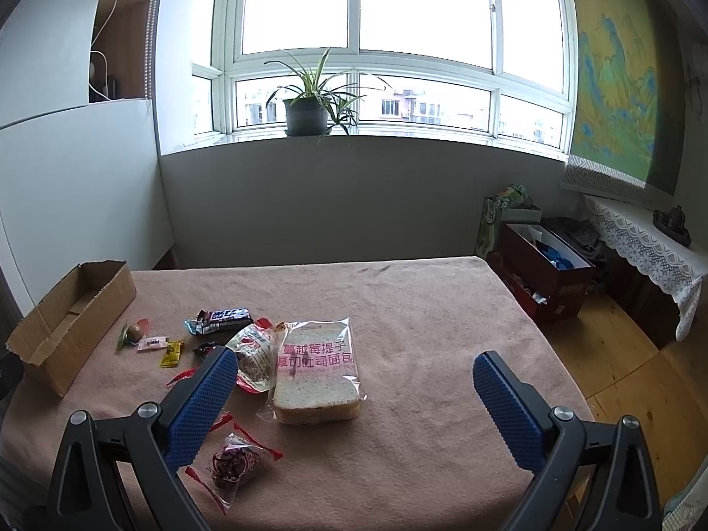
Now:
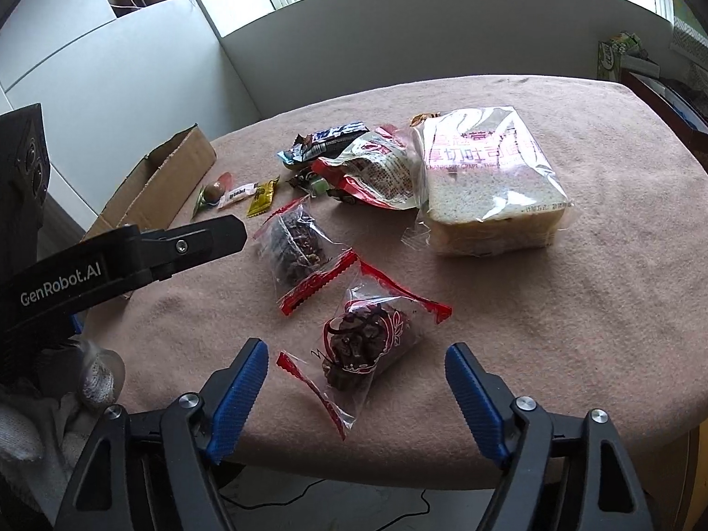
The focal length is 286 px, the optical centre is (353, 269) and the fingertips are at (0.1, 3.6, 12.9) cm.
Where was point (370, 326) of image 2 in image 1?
[236, 459]
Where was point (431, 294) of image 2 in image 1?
[274, 444]
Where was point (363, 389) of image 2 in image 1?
[234, 490]
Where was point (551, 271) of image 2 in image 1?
[352, 434]
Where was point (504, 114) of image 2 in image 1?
[339, 327]
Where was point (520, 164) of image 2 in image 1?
[335, 371]
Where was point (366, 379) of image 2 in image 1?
[235, 485]
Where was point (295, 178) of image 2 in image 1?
[196, 349]
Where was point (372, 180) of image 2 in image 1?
[245, 368]
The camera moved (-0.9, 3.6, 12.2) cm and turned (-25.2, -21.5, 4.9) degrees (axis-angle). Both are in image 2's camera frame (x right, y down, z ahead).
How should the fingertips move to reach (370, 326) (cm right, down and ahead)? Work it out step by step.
In image 1: (236, 459)
Lens distortion: too large to triangulate
Estimated depth ≈ 11.8 cm
Right of the camera = (x - centre x) · depth / focal length = (370 - 353) · 11.8 / 286 = 0.7 cm
Down from the camera = (y - centre y) · depth / focal length = (326 - 269) · 11.8 / 286 = 2.4 cm
From the fingertips = (right, down, depth) - fingertips = (0.7, 2.4, 11.8) - (0.1, 3.6, 12.9) = (0.6, -1.2, -1.1) cm
Is that point where the fingertips would close? maybe
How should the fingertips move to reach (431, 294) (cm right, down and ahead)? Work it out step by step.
In image 1: (274, 444)
Lens distortion: too large to triangulate
Estimated depth ≈ 14.9 cm
Right of the camera = (x - centre x) · depth / focal length = (431 - 353) · 14.9 / 286 = 4.1 cm
Down from the camera = (y - centre y) · depth / focal length = (294 - 269) · 14.9 / 286 = 1.3 cm
From the fingertips = (right, down, depth) - fingertips = (4.1, 1.3, 14.9) - (0.1, 3.6, 12.9) = (4.0, -2.3, 2.0) cm
Is that point where the fingertips would close? no
